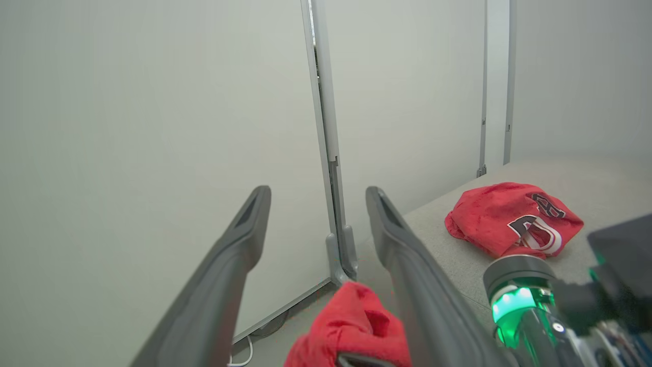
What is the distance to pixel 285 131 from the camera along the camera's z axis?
705 millimetres

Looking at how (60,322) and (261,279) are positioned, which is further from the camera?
(261,279)

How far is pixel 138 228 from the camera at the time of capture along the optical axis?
52.6cm

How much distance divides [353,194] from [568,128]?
108.3cm

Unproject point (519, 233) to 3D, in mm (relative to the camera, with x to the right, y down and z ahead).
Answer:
(327, 98, 411)

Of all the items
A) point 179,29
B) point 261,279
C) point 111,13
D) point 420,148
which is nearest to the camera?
point 111,13

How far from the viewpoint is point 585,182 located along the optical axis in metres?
0.69

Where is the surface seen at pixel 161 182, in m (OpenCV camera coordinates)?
(-0.363, 0.016, 0.540)

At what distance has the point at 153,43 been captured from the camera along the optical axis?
1.617 ft

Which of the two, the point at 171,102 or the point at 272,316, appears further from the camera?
the point at 272,316

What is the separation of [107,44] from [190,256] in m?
0.48

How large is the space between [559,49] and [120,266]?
1767mm

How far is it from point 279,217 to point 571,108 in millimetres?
1371

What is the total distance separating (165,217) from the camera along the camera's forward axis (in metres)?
0.56

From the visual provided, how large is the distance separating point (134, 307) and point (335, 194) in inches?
24.09

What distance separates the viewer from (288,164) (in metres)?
0.72

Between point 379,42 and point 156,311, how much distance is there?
1017mm

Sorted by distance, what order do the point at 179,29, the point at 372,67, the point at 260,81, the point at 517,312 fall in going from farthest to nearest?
the point at 372,67 > the point at 260,81 > the point at 179,29 > the point at 517,312

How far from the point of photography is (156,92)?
51.0 cm

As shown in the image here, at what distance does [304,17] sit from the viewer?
68.1 centimetres

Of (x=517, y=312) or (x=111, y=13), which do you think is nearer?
(x=517, y=312)

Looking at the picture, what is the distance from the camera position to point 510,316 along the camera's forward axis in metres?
0.13

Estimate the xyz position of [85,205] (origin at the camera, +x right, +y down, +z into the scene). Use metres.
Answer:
(-0.472, 0.059, 0.466)
